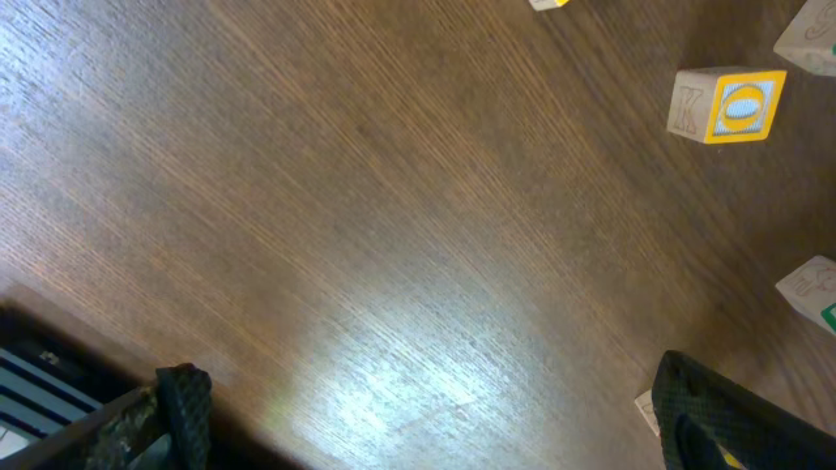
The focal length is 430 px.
How much up-down offset separates the block seen at (724,102) from the TCP's approach line in the tool frame? (in centimetres) Return JSON. Use signs: + is up.
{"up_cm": 4.3}
How far is the block seen at (724,102) beyond where the jaws currently end, along the gripper axis? (in centimetres) Return JSON.
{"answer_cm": 12.4}
Sideways, where's the block seen at (724,102) compared to the fingertips? (in centimetres) Return JSON. Positive means right.
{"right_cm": 13.7}
